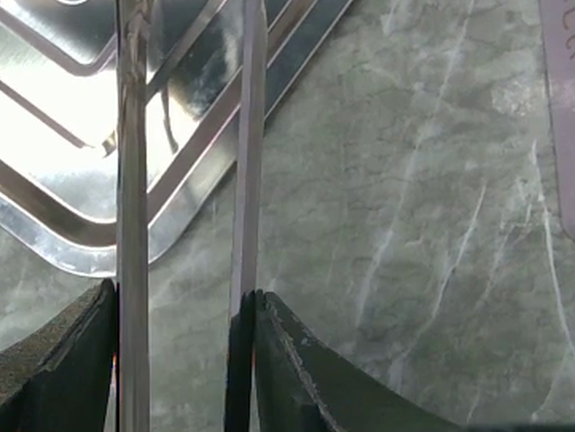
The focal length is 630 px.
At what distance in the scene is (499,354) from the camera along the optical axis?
10.13 inches

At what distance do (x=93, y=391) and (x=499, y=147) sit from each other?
197 millimetres

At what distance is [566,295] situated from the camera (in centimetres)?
26.0

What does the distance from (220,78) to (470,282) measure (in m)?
0.13

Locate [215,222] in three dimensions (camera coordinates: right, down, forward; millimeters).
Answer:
(-29, 3, 246)

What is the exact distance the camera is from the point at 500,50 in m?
0.26

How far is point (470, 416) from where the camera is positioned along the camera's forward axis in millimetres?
256

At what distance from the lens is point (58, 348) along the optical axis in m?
0.10

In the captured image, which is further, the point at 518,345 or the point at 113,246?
the point at 518,345

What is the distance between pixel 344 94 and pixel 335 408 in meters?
0.19

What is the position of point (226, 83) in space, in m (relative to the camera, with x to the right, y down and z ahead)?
(-0.024, -0.052, 0.247)

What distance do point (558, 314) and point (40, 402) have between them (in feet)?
0.75

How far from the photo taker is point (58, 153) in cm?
24.0

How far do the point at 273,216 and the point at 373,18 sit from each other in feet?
0.29

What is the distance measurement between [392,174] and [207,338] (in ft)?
0.32

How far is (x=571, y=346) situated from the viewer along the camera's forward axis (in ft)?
0.85

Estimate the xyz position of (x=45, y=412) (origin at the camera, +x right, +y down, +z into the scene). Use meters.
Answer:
(-0.034, 0.027, 0.083)

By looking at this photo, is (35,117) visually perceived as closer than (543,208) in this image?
Yes

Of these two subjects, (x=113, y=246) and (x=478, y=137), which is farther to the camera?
(x=478, y=137)

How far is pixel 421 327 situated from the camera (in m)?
0.25

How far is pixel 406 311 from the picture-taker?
25.4 centimetres
